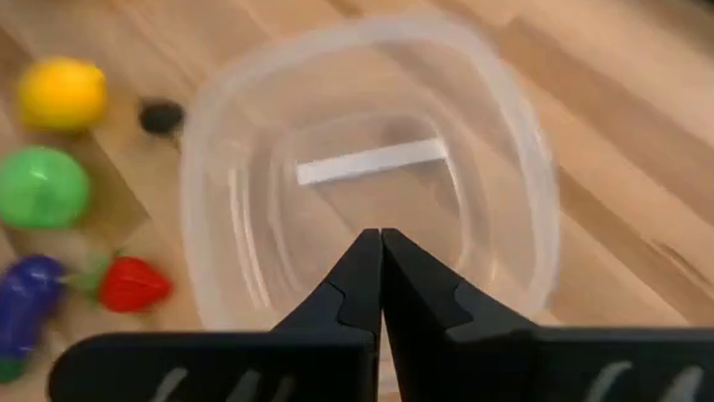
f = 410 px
Prompt: For a two-finger grasp, how wide is the red strawberry? Report lengths in metres. Roughly is fine. Reply in plain English.
Response: Approximately 0.03 m.

